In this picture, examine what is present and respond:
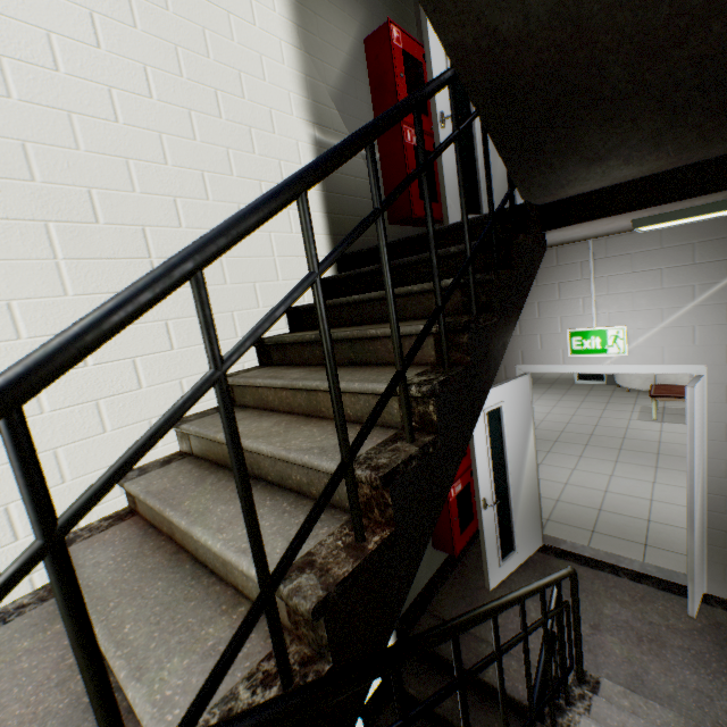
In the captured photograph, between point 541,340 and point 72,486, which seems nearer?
point 72,486

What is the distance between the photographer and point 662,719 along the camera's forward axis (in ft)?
7.73

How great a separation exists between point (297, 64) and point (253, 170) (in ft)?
3.29

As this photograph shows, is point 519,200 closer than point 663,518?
No

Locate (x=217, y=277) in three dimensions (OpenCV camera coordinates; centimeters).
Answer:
(-89, -52, 222)

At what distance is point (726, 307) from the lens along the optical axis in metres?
2.86

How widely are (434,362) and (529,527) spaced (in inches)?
139

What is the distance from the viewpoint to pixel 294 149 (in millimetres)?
2668

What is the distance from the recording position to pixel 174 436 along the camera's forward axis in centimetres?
203

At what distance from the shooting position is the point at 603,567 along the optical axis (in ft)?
12.6

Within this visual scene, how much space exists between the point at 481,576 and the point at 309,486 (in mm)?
3578

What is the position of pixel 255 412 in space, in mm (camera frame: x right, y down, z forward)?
(-570, 260, 1910)

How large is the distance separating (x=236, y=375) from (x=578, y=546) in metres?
4.31

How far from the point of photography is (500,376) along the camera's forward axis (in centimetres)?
417

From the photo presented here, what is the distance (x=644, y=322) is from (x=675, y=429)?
486cm

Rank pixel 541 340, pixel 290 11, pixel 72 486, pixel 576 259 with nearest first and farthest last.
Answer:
pixel 72 486, pixel 290 11, pixel 576 259, pixel 541 340

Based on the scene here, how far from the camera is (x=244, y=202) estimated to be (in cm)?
236

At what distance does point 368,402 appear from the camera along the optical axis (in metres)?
1.43

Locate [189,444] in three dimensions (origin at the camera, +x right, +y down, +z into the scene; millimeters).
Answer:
(-934, 435, 1946)

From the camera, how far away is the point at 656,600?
337 cm

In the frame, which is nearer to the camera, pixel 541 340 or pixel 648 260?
pixel 648 260

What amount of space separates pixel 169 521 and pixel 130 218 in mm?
1504

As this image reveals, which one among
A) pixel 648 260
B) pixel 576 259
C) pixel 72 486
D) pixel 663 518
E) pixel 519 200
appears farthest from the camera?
pixel 519 200
